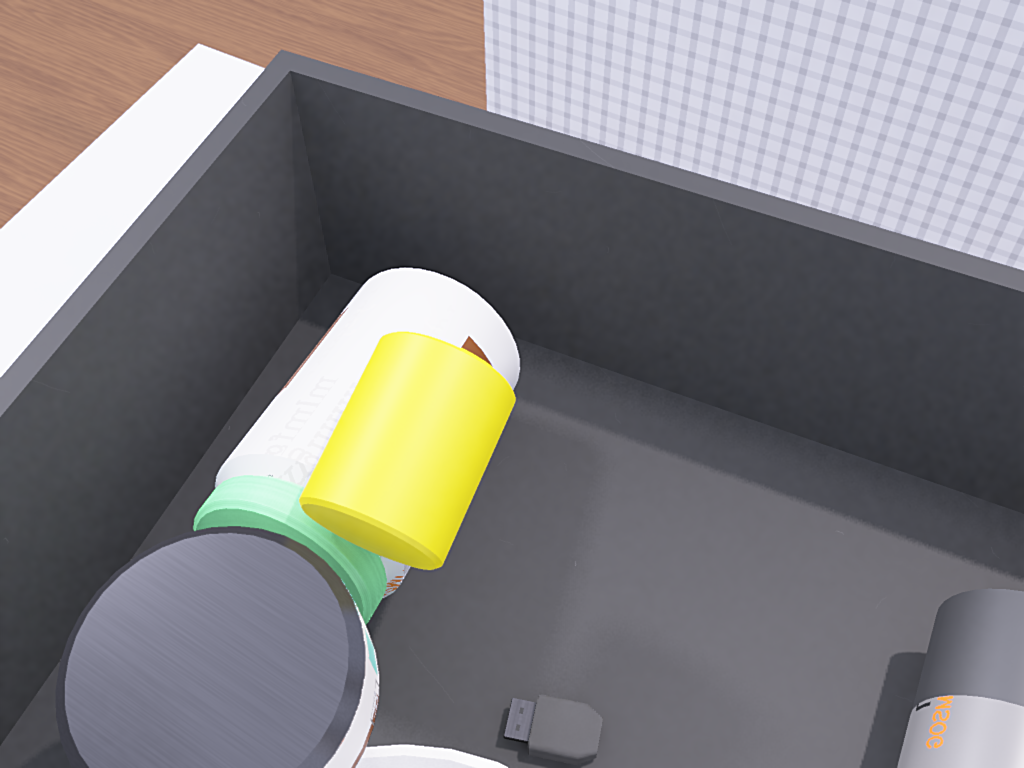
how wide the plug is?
Close to 2.1 cm.

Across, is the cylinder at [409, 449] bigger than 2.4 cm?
yep

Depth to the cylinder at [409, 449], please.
Around 33.7 cm.

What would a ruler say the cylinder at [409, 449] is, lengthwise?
around 6.8 cm

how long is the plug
Around 3.3 cm long.

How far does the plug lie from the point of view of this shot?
About 40.6 cm.

